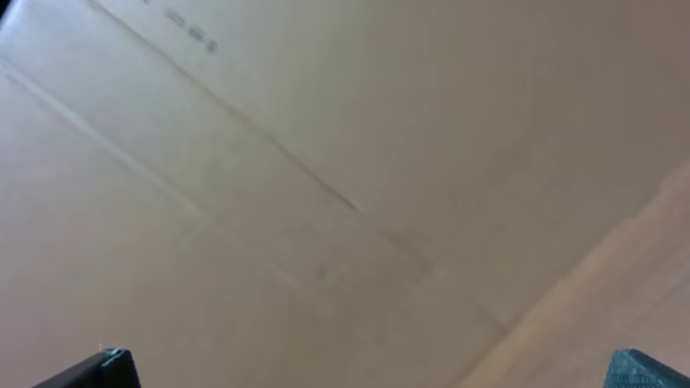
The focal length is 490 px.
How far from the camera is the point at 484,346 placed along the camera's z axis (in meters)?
0.654

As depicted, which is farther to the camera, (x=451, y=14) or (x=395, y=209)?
(x=395, y=209)

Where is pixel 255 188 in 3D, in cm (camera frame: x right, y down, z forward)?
(-11.5, -0.7, 64.4)

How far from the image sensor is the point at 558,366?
49.8cm

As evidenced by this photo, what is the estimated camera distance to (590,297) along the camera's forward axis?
0.529m

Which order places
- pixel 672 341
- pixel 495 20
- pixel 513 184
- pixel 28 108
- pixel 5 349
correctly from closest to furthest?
pixel 672 341
pixel 495 20
pixel 513 184
pixel 28 108
pixel 5 349

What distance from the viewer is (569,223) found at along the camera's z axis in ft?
1.973

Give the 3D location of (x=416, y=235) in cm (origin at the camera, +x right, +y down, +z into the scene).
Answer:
(9.3, 5.4, 63.1)

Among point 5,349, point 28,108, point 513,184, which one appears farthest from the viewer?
point 5,349

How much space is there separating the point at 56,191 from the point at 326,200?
1.219 ft

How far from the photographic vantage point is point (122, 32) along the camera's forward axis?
62.0 centimetres

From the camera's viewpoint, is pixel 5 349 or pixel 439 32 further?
pixel 5 349

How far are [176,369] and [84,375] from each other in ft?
2.329

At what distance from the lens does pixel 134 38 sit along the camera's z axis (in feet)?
2.034

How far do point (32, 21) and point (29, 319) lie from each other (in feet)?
1.376

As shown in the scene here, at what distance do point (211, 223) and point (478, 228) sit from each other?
350 mm

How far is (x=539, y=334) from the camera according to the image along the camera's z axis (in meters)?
0.572

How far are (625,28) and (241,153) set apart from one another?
479mm

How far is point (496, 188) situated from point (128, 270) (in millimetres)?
511

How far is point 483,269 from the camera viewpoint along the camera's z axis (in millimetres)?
630

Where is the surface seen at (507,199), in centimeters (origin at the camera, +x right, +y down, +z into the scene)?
(20.2, 0.7, 60.5)

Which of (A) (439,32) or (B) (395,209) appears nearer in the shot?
(A) (439,32)

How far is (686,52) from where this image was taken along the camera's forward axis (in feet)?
1.770
